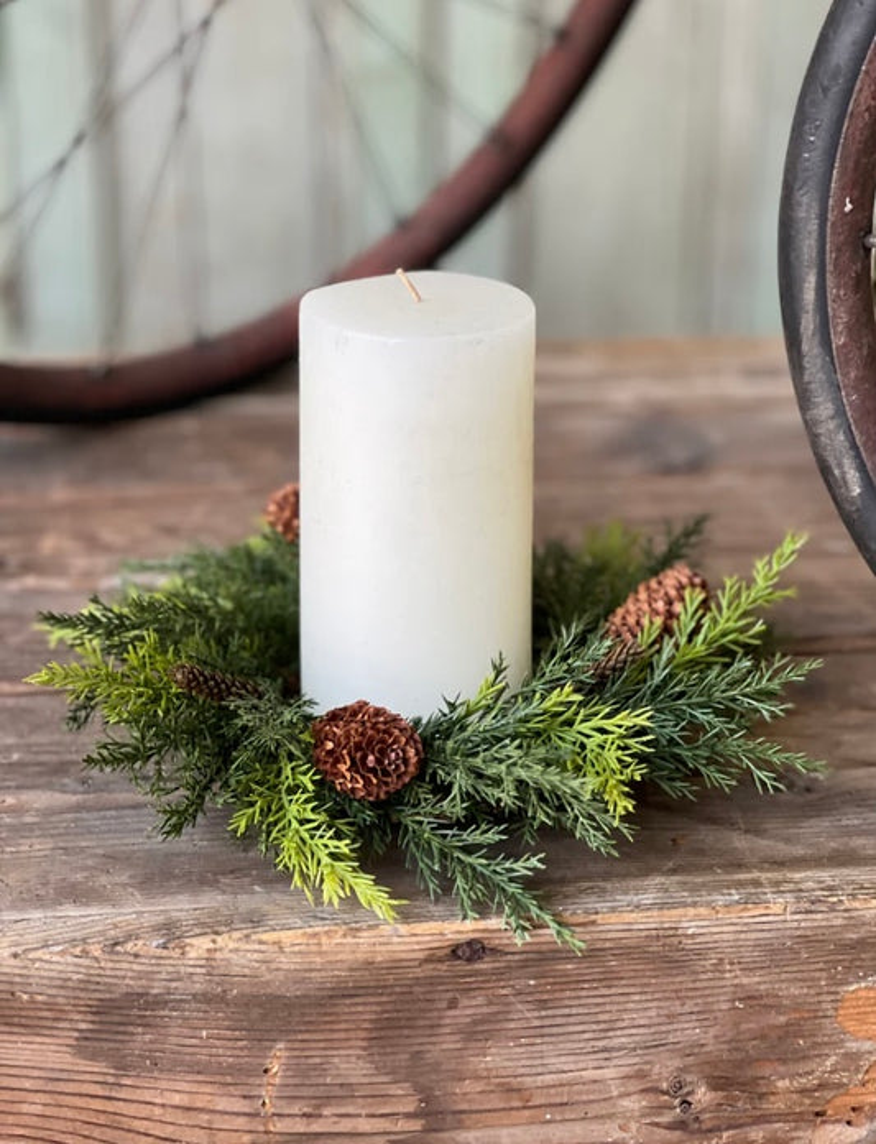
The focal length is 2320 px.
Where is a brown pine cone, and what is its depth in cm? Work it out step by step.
Location: (367, 750)
Edge pixels: (313, 730), (418, 770)
Apparent size = √((418 − 313)² + (770 − 730)²) = 112 px
Physical size ≈ 3.5 cm
Depth = focal length × physical size ÷ apparent size = 2320 × 3.5 ÷ 112 = 72.5 cm
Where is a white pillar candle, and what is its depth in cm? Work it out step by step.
Location: (413, 488)
Edge pixels: (406, 715), (426, 272)
Apparent size = √((426 − 406)² + (715 − 272)²) = 443 px
Physical size ≈ 14.4 cm
Depth = focal length × physical size ÷ apparent size = 2320 × 14.4 ÷ 443 = 75.4 cm
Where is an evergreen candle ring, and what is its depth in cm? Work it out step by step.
Location: (451, 763)
Edge pixels: (69, 724), (786, 704)
Apparent size = √((786 − 69)² + (724 − 704)²) = 717 px
Physical size ≈ 23.1 cm
Depth = focal length × physical size ÷ apparent size = 2320 × 23.1 ÷ 717 = 74.7 cm
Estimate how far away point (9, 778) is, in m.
0.80
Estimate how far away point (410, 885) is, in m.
0.73
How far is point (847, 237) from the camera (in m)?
0.74
